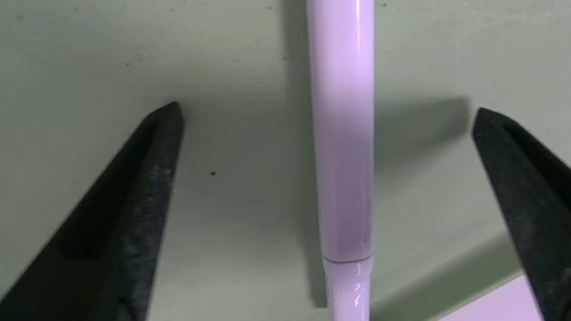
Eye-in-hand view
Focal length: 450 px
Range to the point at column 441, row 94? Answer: approximately 12.7 cm
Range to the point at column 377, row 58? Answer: approximately 12.1 cm
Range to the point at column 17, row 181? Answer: approximately 13.7 cm
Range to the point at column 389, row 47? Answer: approximately 12.0 cm
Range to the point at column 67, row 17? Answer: approximately 11.4 cm
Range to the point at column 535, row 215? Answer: approximately 9.2 cm
